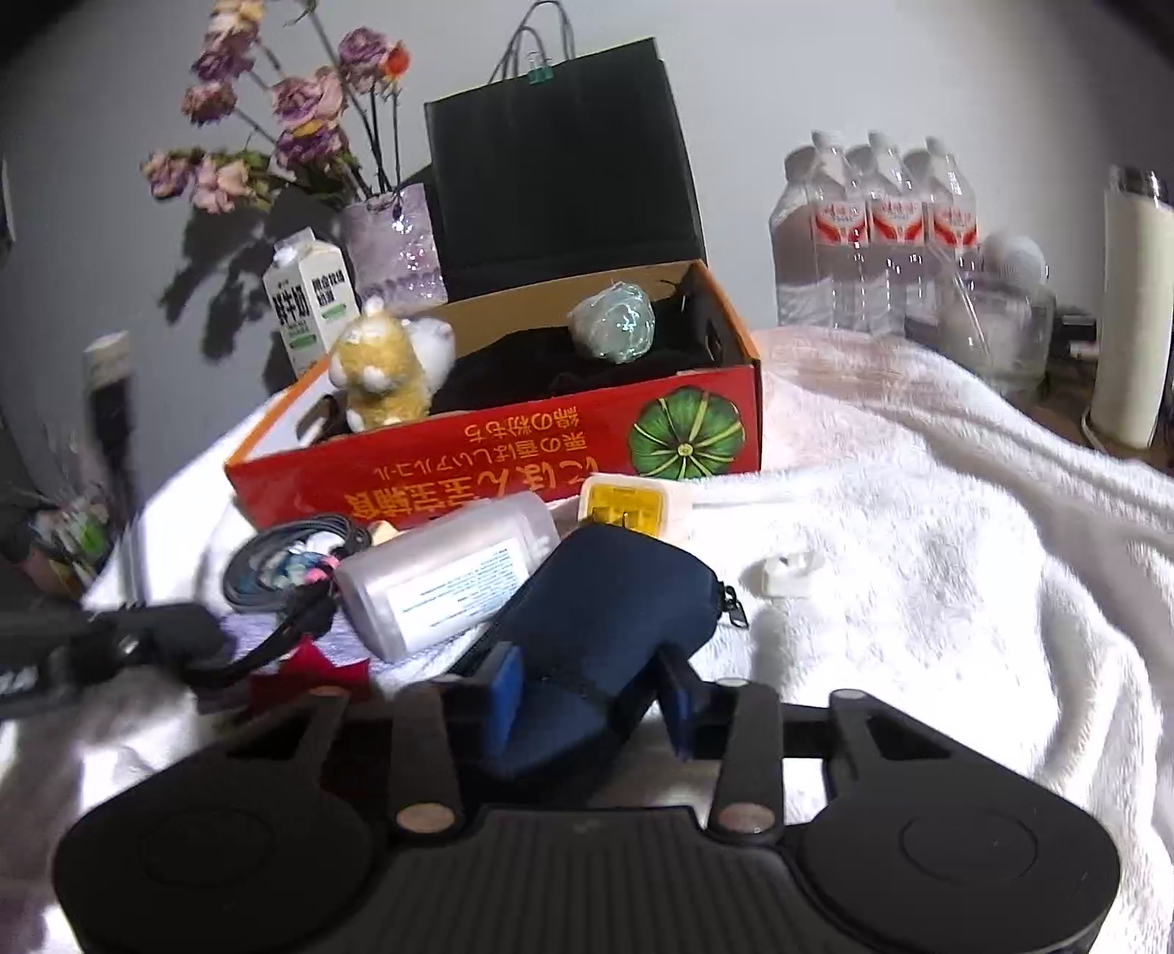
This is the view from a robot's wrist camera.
- Can the hand, opened 4 inches, get around the green wrapped ball near [613, 322]?
- Yes.
- Find the distance between the orange box near [513, 454] and the white towel near [917, 550]. Tell me briefly.
- Roughly 7.7 inches.
- From where this photo was taken, how far away is the orange box near [513, 454]? Answer in a sentence.
- The orange box near [513, 454] sits about 10.6 inches away.
- Need the farther of the white towel near [917, 550] and the navy zip pouch near [609, 602] from the camera. Answer in a sentence.
- The white towel, it's more distant.
